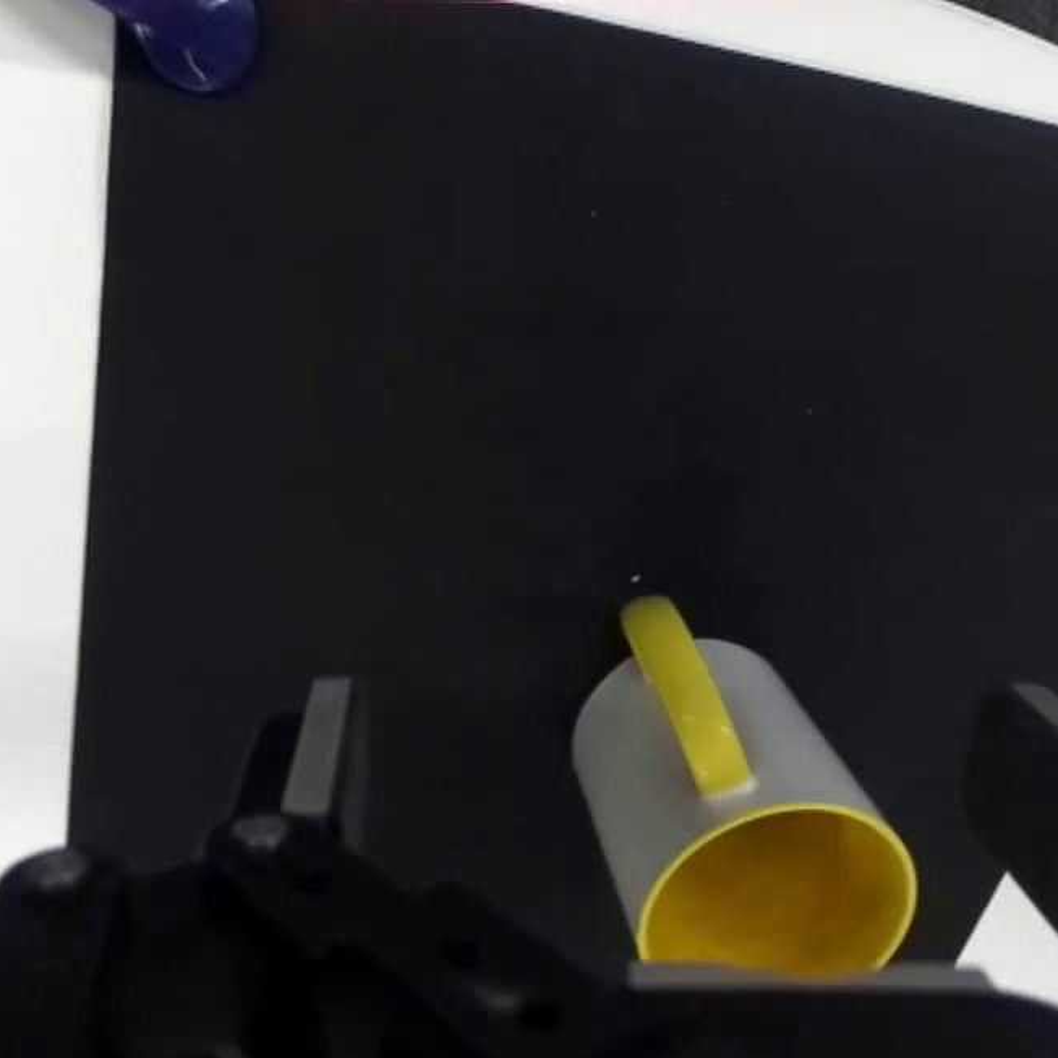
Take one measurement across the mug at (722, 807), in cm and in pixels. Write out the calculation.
Real span ≈ 7.7 cm
Edges: (617, 886), (821, 735)
Span in pixels = √((821 − 617)² + (886 − 735)²) = 254 px
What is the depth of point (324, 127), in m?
0.302
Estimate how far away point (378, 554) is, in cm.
36.1
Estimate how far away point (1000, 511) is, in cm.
37.6
